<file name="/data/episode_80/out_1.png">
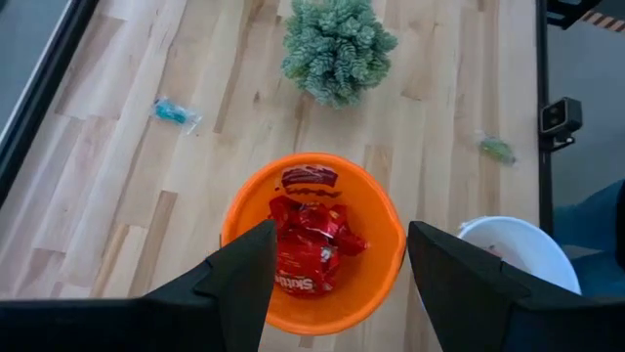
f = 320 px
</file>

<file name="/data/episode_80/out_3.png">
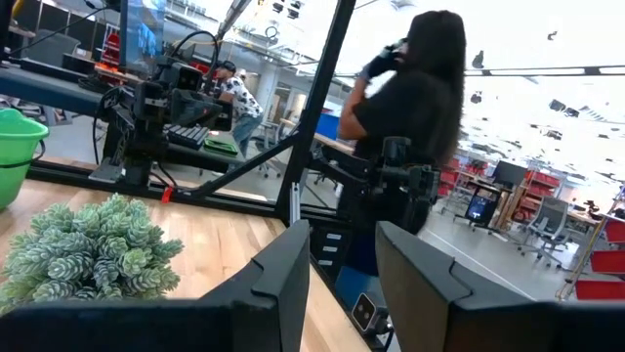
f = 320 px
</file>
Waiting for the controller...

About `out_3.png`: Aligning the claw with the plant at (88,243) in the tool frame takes 8.2 inches to the left and 3.6 inches down.
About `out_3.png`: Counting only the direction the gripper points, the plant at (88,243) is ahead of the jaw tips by 5.5 inches.
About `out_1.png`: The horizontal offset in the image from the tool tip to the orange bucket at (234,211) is 3.4 inches to the left.
